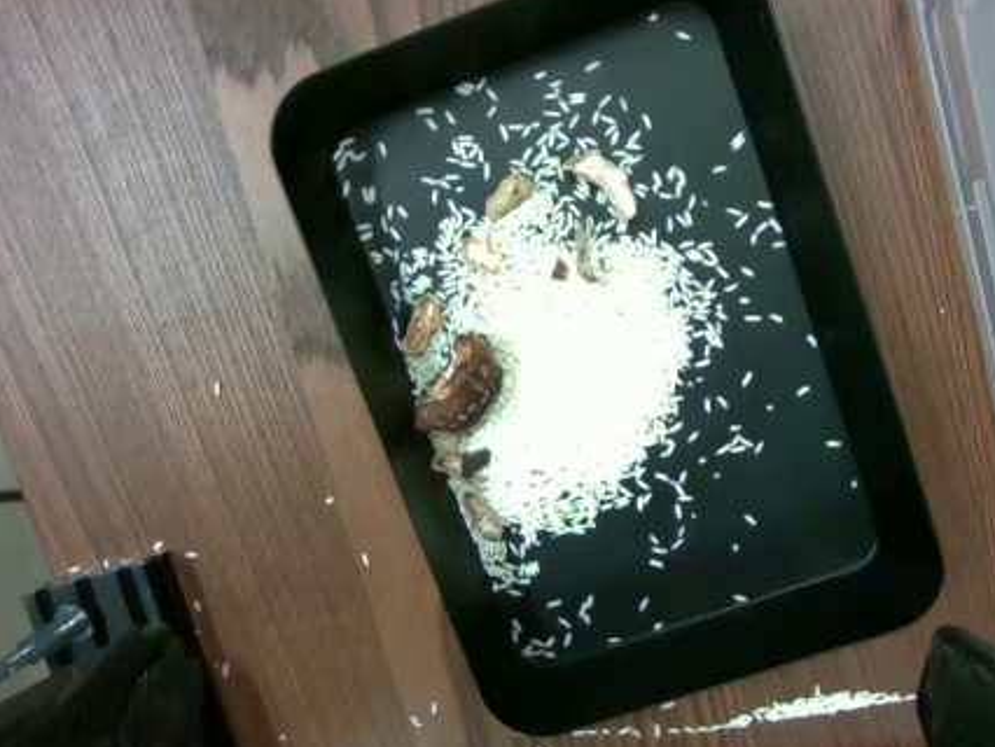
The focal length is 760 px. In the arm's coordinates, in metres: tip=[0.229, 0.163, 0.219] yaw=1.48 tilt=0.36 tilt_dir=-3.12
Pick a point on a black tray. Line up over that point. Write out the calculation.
Black tray: at (839, 447)
Going straight down, the gripper lands at: (579, 424)
Error right in the picture ≈ 0.109 m
Error up in the picture ≈ -0.008 m
Picture right, in the arm's axes = (cos(yaw), sin(yaw)) = (cos(1.48), sin(1.48)) = (0.091, 0.996)
Picture up, in the arm's axes = (-sin(yaw), cos(yaw)) = (-0.996, 0.091)
Move = error right × picture right + error up × picture up = 0.109 × (0.091, 0.996) + (-0.008) × (-0.996, 0.091) = (0.018, 0.108) m
Goal = tip + move = (0.229, 0.163) + (0.018, 0.108) = (0.247, 0.271) m
Distance to move = √(0.018² + 0.108²) = 0.109 m
Lined up to begin with (within 0.02 m)? 0.109 ≥ 0.02, so no
